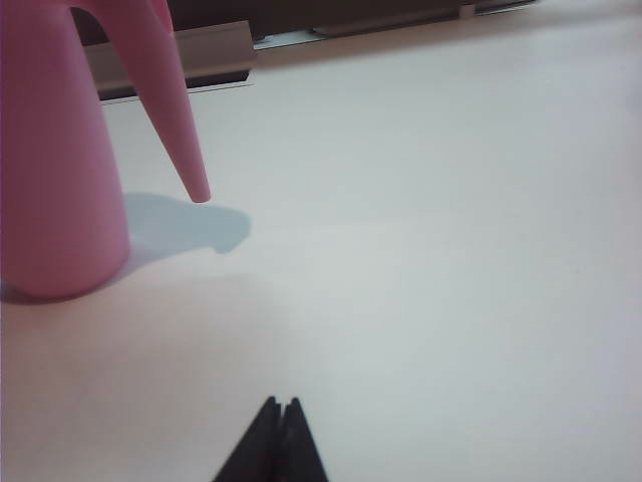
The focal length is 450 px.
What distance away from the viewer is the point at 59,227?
0.285 m

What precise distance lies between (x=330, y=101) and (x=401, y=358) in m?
0.370

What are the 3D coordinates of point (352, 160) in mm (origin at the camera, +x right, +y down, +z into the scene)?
(24, -73, 417)

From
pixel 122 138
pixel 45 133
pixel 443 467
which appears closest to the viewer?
pixel 443 467

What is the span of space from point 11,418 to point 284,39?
67.8cm

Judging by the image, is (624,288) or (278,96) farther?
(278,96)

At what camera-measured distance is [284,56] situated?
0.698 m

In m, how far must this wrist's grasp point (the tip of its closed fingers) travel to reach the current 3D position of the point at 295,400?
0.141

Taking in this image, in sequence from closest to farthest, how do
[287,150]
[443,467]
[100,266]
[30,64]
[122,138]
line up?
[443,467] → [30,64] → [100,266] → [287,150] → [122,138]

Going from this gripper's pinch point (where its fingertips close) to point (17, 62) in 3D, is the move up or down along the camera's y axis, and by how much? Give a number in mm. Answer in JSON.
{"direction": "up", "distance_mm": 124}

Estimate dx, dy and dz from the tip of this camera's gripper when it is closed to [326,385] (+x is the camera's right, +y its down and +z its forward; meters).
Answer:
(0.009, 0.038, 0.140)

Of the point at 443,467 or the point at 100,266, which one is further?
the point at 100,266

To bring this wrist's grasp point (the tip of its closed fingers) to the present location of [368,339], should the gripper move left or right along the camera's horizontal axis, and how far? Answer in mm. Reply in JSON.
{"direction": "right", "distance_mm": 32}

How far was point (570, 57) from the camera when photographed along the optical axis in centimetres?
52.6

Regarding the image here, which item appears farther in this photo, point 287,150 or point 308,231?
point 287,150

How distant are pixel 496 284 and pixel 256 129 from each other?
1.082ft

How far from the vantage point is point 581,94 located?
17.65 inches

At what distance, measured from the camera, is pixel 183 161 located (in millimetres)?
276

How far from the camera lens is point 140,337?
28.2cm

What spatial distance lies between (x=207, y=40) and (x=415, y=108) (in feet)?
1.248

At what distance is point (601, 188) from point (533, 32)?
381 mm

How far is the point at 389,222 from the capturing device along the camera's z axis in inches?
13.18

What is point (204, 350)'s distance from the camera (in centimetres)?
26.6

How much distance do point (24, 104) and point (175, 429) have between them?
18.3 centimetres

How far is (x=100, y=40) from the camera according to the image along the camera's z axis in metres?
0.714

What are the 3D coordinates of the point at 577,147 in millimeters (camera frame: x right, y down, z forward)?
(206, -76, 377)

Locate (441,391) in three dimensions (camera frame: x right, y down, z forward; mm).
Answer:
(56, 74, 224)
